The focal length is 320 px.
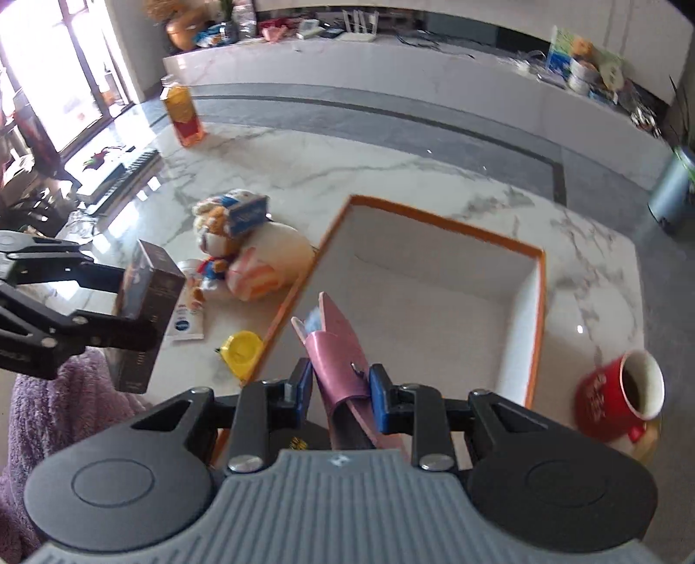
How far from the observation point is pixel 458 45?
4.463ft

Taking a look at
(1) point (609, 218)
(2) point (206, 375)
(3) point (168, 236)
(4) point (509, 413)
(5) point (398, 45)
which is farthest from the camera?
(5) point (398, 45)

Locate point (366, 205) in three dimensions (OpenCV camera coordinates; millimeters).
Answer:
(14, -96, 340)

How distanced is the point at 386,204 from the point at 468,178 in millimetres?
284

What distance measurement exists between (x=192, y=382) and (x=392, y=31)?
209.9cm

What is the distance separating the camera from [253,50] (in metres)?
1.693

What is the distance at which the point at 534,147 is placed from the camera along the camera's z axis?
1.327 metres

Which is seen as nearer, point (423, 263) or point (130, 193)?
point (423, 263)

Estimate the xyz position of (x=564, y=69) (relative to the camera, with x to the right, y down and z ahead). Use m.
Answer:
(1.123, -1.202, 1.133)

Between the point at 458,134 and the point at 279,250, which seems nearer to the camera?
the point at 279,250

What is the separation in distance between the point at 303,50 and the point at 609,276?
2.055m

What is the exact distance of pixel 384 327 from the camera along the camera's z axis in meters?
0.370

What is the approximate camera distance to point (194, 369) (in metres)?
0.351

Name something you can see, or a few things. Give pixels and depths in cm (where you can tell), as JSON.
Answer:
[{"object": "pink felt pouch", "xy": [337, 347]}, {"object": "lotion tube", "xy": [187, 321], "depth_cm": 38.2}, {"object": "juice bottle", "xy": [183, 113], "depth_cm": 57.9}, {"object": "orange box", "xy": [537, 321], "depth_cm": 26.0}, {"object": "yellow tape measure", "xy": [241, 347], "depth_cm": 33.0}, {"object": "red mug", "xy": [621, 395], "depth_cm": 22.7}]

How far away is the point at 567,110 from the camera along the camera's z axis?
3.863 feet

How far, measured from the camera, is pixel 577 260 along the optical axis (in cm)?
42.2

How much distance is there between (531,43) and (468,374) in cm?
194.3

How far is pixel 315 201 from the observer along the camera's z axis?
1.635 feet
